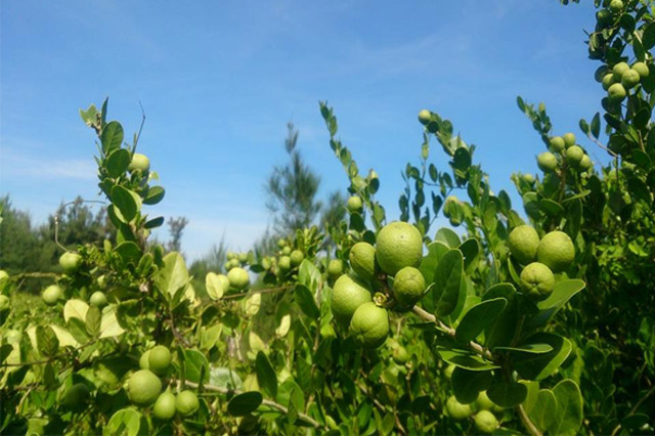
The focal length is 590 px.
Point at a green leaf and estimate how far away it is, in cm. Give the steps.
Location: (447, 282)
Opposite edges: (440, 316), (454, 249)
Size in pixels = sqrt((454 - 440)**2 + (316 - 249)**2) = 68 px
Actual size ~ 2.2 cm
Depth = focal length * actual size / size in pixels = 590 * 2.2 / 68 = 19.1 cm
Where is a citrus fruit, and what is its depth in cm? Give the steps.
Location: (398, 247)
Opposite edges: (386, 272), (410, 224)
Size in pixels = sqrt((410 - 386)**2 + (272 - 224)**2) = 54 px
Actual size ~ 1.7 cm
Depth = focal length * actual size / size in pixels = 590 * 1.7 / 54 = 18.6 cm
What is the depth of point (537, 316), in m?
0.202
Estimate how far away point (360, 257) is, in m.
0.197
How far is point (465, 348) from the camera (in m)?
0.198
